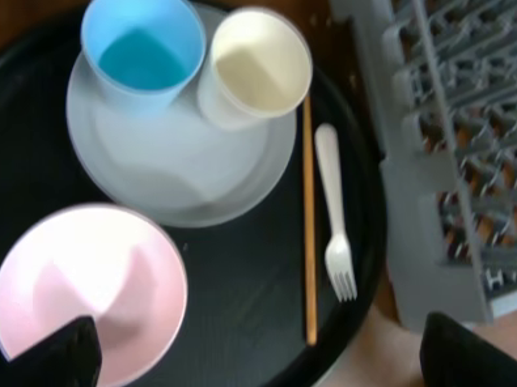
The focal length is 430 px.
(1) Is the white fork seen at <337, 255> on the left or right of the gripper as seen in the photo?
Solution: Right
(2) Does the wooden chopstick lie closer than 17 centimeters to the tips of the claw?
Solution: No
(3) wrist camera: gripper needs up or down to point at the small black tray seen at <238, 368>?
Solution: Down
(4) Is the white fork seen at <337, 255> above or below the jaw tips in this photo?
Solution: Above
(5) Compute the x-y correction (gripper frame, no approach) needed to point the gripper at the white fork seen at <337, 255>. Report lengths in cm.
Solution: Right: 6.7 centimeters; down: 15.6 centimeters
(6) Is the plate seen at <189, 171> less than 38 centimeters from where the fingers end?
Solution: Yes
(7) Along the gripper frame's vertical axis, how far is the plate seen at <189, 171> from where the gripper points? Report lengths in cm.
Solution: Down: 7.4 centimeters
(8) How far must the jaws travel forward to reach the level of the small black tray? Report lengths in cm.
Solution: Around 17.9 centimeters
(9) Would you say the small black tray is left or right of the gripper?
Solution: Left
